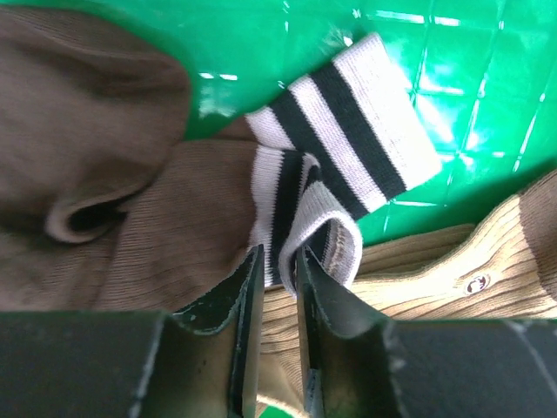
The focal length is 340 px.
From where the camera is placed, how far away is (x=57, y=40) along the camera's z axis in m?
0.12

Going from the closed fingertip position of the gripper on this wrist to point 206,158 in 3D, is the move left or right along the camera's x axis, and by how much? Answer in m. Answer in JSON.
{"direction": "left", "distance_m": 0.030}

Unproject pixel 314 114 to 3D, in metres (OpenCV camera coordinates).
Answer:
(0.013, -0.040, 0.141)

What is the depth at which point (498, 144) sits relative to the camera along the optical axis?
0.494 feet

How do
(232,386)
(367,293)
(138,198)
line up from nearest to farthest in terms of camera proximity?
(232,386) → (138,198) → (367,293)

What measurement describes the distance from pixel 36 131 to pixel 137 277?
0.07 meters

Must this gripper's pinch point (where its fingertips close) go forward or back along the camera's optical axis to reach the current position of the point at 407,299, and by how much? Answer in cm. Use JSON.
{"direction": "forward", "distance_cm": 2.4}

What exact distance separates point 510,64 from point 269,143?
0.10 m

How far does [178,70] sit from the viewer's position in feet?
0.42

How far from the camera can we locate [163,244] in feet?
0.44

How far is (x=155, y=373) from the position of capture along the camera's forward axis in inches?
1.68

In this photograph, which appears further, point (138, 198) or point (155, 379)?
point (138, 198)

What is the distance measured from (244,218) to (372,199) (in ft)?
0.19

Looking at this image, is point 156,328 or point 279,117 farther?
point 279,117

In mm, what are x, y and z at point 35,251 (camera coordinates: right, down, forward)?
(-95, 16, 129)

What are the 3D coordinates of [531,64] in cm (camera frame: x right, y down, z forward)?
(10.0, -5.9, 13.6)

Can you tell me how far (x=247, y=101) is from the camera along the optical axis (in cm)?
14.2

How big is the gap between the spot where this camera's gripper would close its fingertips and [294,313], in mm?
42

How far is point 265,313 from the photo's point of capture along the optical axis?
17.1 cm

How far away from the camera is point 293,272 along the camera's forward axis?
141mm

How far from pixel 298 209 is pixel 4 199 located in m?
0.13

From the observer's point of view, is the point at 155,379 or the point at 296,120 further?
the point at 296,120

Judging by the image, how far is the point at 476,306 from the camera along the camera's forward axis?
17.8 centimetres

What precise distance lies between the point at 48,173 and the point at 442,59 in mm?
169

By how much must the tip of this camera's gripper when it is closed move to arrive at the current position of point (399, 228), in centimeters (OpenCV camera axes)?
(5.9, -0.9, 2.0)

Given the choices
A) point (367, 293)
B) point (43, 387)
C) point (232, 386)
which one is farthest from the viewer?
point (367, 293)
